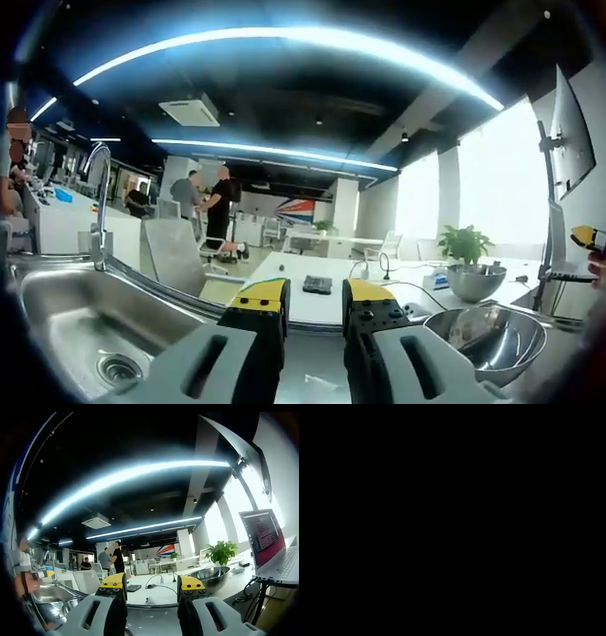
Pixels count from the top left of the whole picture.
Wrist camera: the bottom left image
Prompt: Pick the nearer of the surface at (147, 548) and the surface at (122, 493).
Response: Closer: the surface at (122, 493)

Prompt: Where along the depth axis is the surface at (134, 563), counting from the camera?
Response: Depth: 5.75 m.

Prompt: Compute the depth of the surface at (144, 484) in camera coordinates.
Response: That's 2.64 m.

Prompt: At what distance from the camera does the surface at (88, 464) appear?
Response: 1.59 m.

Prompt: Depth to the surface at (75, 508), please.
Response: The depth is 2.63 m.

